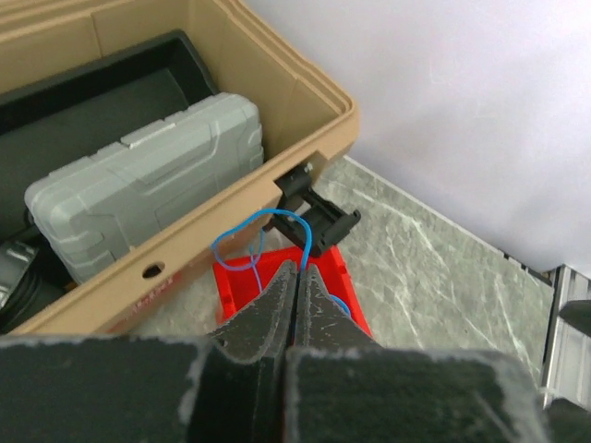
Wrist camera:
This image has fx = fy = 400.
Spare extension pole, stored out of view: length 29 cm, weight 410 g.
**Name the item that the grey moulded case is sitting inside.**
The open tan box

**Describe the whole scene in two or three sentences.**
A dark gripper reaches in from the bottom of the view, with a loop of blue cord at its tips. Behind it, a red bin rests on a grey, marbled surface next to an open tan container holding a grey case and some black items. A plain pale wall or panel fills the upper right.

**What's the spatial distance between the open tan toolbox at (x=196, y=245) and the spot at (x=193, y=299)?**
17.3 cm

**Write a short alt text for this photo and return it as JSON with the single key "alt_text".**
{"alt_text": "A dark gripper holds a blue cord above a red bin, beside an open tan box with a grey case inside."}

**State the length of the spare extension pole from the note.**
The spare extension pole is 29 cm long.

